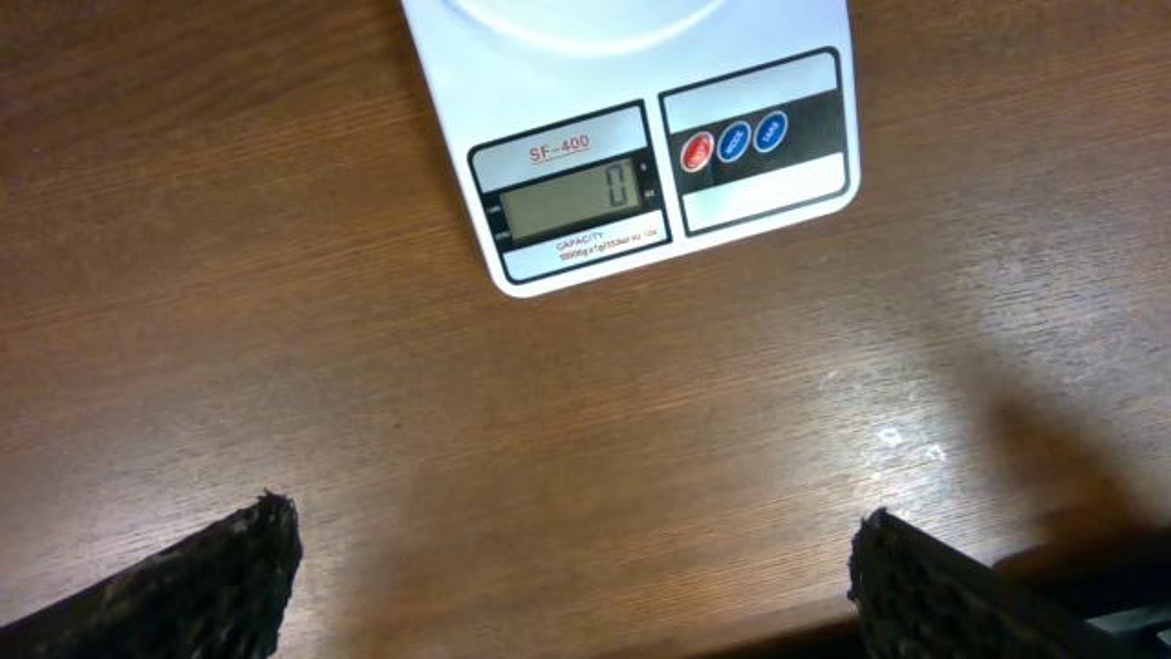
### Does nudging the grey display toward the left edge of the picture mean closing in on the round blue button seen at [774, 125] sideways?
no

### What sign is the round blue button seen at [774, 125]'s horizontal offset from centre if rightward counts as positive, negative or positive?
positive

